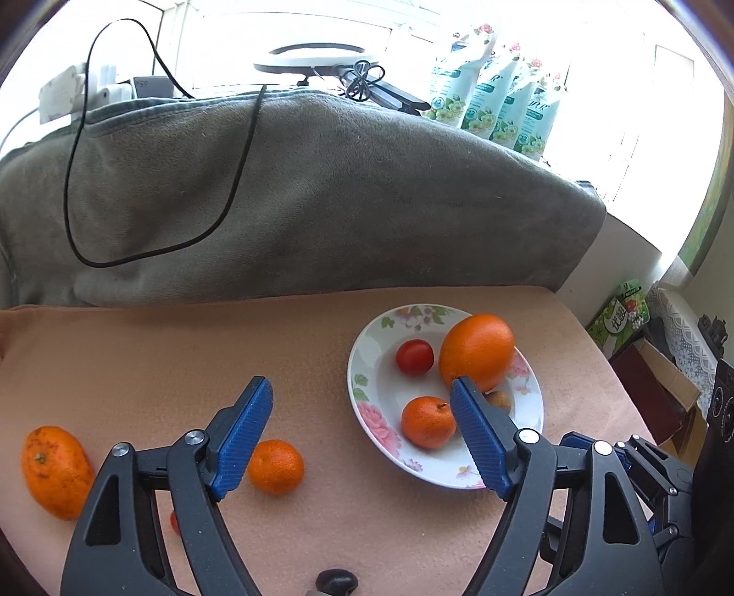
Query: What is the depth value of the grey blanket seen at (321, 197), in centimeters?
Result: Estimated at 20 centimeters.
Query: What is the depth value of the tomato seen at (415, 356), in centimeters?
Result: Estimated at 23 centimeters.
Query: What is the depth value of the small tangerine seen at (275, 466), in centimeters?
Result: Estimated at 14 centimeters.
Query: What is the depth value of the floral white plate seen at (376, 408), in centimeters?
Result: Estimated at 19 centimeters.
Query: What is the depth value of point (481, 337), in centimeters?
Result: Estimated at 21 centimeters.
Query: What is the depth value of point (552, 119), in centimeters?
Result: Estimated at 34 centimeters.
